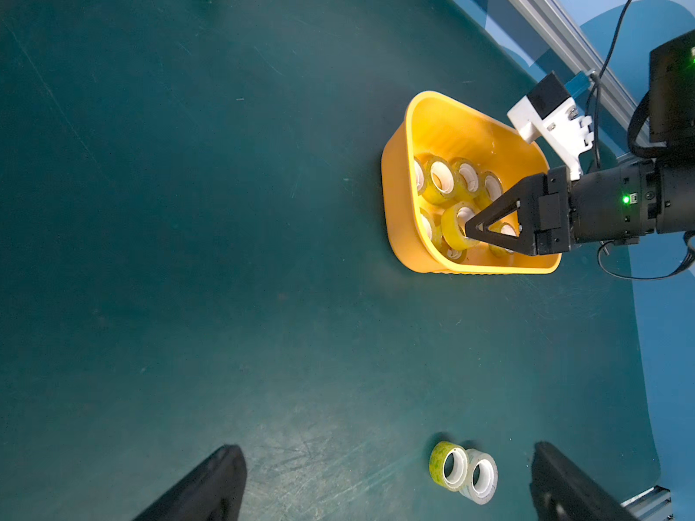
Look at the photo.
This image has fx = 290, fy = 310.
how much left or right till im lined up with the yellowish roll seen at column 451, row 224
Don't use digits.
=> Right: three inches.
